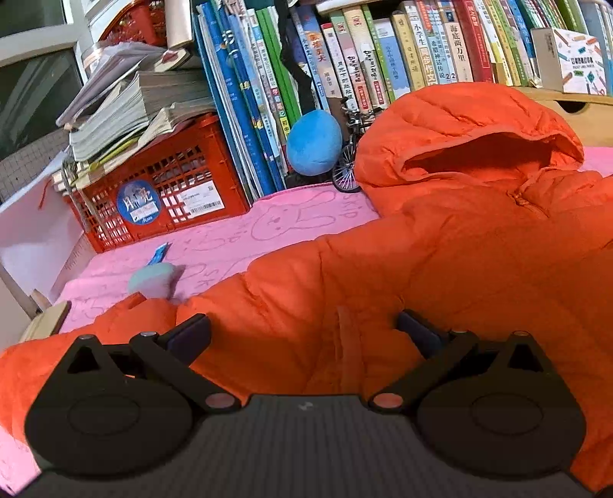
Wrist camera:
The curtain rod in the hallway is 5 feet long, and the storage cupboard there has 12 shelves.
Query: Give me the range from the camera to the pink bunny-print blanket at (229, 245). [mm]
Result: 301
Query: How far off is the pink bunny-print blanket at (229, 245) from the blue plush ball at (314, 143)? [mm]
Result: 143
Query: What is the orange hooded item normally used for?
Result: Being worn as clothing.
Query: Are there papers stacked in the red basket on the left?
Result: Yes, there are.
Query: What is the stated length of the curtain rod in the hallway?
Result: The curtain rod is 5 feet long.
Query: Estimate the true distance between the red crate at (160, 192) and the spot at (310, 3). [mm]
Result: 328
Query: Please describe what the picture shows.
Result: A black two-fingered gripper is positioned before an orange hooded garment spread over a pink cloth, with a row of books and a red basket of papers behind it.
